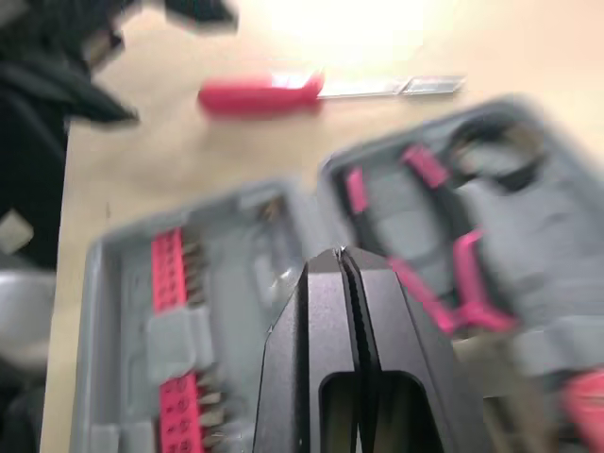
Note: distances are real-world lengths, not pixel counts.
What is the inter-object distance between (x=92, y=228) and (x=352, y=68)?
8.45 inches

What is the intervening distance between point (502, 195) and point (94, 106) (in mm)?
193

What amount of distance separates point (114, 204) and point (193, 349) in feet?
0.441

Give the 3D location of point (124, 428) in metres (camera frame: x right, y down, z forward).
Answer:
(-0.075, 0.085, 0.153)

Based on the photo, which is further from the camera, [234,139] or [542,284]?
[234,139]

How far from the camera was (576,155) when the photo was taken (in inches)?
7.01

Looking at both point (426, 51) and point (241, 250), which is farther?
point (426, 51)

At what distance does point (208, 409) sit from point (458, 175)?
162 millimetres

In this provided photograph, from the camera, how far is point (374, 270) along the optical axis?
7.8 cm

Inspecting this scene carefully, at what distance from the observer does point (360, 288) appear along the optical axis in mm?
74

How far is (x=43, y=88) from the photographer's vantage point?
158mm

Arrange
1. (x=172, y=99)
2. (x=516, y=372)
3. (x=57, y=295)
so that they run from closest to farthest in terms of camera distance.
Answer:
(x=516, y=372) < (x=57, y=295) < (x=172, y=99)

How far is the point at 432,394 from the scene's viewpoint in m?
0.056

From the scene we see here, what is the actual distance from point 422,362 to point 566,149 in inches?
6.89

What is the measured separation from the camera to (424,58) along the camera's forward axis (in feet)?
0.875

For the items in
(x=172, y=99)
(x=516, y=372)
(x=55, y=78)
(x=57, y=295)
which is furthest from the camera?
(x=172, y=99)

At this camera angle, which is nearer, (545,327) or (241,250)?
(545,327)

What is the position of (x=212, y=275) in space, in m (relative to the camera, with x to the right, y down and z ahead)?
(-0.047, 0.025, 0.191)

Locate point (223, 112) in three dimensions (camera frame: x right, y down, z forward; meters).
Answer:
(-0.057, -0.080, 0.261)

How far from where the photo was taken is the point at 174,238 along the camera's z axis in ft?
0.661

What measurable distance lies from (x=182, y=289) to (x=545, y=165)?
0.192 metres

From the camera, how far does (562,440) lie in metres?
0.124

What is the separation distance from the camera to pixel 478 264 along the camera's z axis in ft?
0.515
